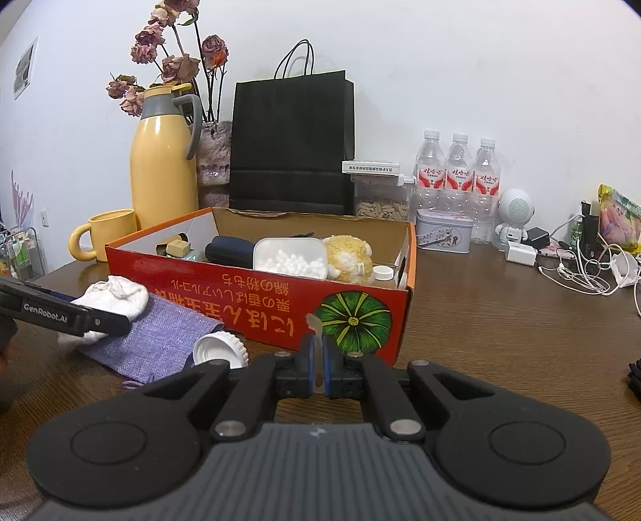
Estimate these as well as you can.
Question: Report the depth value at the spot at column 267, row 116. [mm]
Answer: Roughly 552 millimetres.

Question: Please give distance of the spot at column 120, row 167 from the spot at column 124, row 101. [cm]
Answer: About 43.7 centimetres apart.

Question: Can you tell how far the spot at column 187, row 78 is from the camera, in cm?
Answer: Around 48.7 centimetres.

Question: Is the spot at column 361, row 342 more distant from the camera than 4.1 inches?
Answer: yes

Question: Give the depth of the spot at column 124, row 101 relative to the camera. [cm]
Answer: Roughly 47.4 centimetres.

